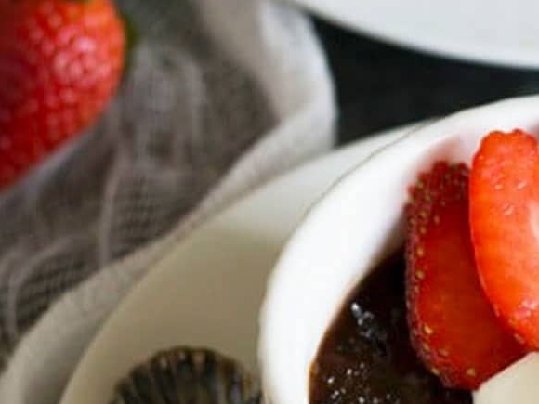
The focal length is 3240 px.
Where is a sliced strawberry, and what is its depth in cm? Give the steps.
Pixel: (450, 284)
Edges: (427, 170), (470, 388)
Apparent span = √((470 - 427)² + (388 - 170)²) = 222 px
Physical span ≈ 3.2 cm
Depth = focal length · physical span / apparent span = 3240 · 3.2 / 222 = 46.7 cm
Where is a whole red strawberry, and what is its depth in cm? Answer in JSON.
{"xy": [28, 59], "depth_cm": 54.7}
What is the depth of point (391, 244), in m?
0.48
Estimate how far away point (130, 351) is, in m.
0.49
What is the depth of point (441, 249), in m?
0.47
